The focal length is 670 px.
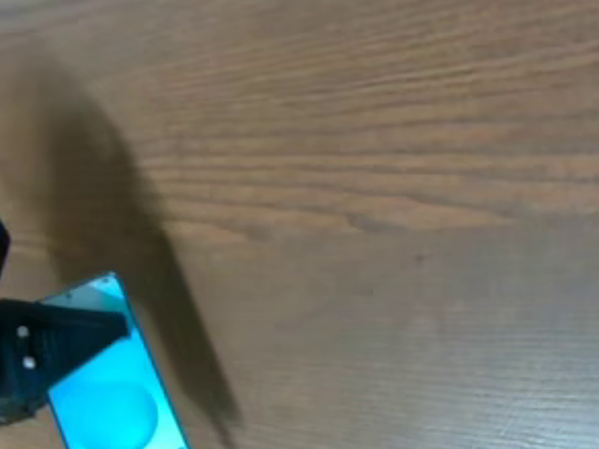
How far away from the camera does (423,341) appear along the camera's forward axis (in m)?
0.376

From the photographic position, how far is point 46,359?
16.41 inches

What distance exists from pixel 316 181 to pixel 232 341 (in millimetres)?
126

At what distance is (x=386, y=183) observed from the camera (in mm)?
397

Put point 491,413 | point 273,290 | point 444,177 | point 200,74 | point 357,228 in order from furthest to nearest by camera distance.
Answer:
point 200,74 → point 273,290 → point 357,228 → point 444,177 → point 491,413

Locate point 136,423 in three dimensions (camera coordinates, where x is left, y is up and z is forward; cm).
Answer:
(10.3, -12.6, 41.9)

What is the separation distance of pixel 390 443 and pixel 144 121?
302mm

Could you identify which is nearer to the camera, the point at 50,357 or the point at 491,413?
the point at 491,413

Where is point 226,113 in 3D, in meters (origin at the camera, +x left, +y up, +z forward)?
(0.050, 0.076, 0.474)

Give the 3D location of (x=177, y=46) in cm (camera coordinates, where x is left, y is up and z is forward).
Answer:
(8.9, 13.1, 50.5)

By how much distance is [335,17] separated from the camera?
42.5 centimetres

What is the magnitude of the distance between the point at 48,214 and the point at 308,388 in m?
0.299

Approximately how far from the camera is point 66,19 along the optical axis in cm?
58.5

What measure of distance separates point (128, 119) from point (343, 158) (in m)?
0.202

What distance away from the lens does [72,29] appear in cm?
58.0

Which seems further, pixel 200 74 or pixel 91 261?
pixel 91 261

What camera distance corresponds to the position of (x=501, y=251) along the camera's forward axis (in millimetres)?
353

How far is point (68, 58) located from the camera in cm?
58.0

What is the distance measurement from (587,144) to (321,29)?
18.4 centimetres

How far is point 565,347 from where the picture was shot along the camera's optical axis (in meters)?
0.331

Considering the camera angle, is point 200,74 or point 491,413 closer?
point 491,413

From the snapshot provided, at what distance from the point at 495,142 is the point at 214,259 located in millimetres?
212

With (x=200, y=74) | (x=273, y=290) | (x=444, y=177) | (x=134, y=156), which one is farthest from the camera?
(x=134, y=156)
